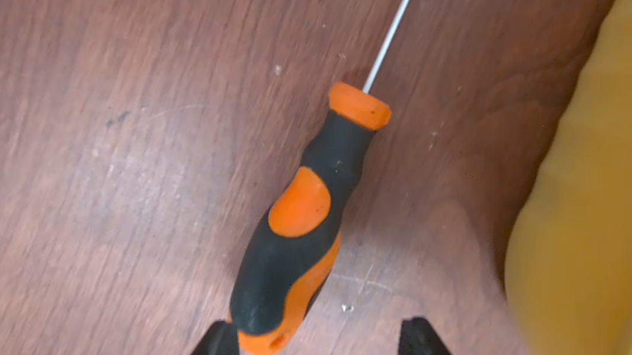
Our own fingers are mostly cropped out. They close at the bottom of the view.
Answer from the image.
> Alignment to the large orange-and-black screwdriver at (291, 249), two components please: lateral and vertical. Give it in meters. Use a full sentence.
To face the large orange-and-black screwdriver at (291, 249) head-on, the hand should translate 0.010 m to the left and 0.003 m up.
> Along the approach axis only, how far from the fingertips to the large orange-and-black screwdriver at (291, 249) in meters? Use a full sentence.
Only counting the approach direction, the large orange-and-black screwdriver at (291, 249) is forward of the fingertip plane by 0.027 m.
